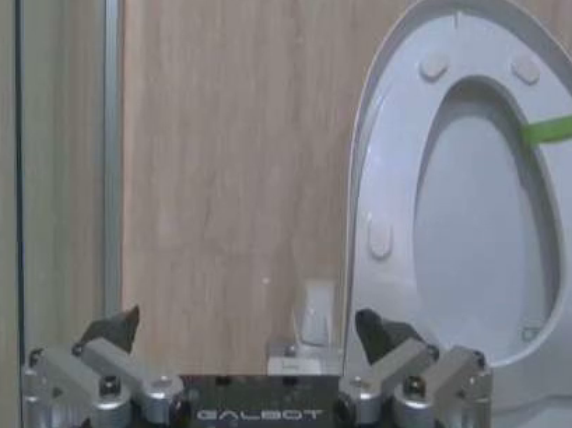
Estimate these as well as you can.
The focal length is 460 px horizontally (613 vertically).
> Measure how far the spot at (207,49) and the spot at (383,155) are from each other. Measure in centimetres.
44.2 centimetres
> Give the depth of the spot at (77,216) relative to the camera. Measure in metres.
0.822 metres
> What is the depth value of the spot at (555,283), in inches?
27.4 inches
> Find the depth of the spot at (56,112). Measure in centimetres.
71.6 centimetres
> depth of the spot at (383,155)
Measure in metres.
0.659 metres
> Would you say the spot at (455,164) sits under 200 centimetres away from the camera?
Yes
